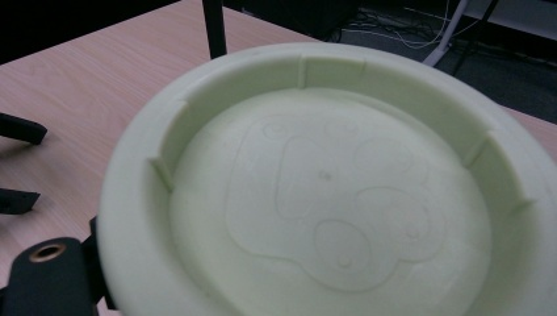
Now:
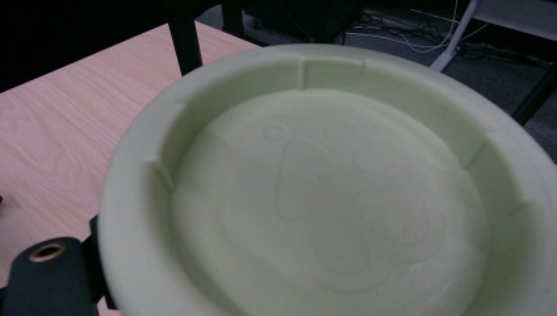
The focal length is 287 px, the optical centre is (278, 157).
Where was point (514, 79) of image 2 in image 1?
[503, 74]
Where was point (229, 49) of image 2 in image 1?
[238, 23]
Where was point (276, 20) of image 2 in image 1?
[275, 16]
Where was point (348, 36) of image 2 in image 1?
[344, 32]
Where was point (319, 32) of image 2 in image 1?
[317, 27]
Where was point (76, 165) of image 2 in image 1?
[107, 110]
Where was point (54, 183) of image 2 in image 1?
[88, 123]
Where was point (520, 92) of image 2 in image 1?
[509, 86]
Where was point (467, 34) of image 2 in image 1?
[457, 31]
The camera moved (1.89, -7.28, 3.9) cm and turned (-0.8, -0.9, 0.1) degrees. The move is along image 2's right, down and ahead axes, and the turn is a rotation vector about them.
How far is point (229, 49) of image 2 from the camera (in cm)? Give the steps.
Same point in image 1: (238, 23)
Lens distortion: small
Without the rotation = (238, 23) rotated by (0.8, 0.9, -0.1) degrees = (242, 18)
Disparity in y = 18 - 49 = -31 px
Pixels from centre = 18 - 157 = -139 px
Depth = (focal length * move down - pixels from centre * move ahead) / disparity = (287 * (-7.28) - (-139) * 3.9) / (-31) = (-2089.36 - (-542.1)) / (-31) = -1547.26 / (-31) = 49.9 cm
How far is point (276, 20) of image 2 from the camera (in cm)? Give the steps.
Same point in image 1: (275, 16)
Lens distortion: small
Without the rotation = (275, 16) rotated by (0.8, 0.9, -0.1) degrees = (279, 11)
Disparity in y = 11 - 20 = -9 px, too small to triangulate
Depth: about 167.9 cm
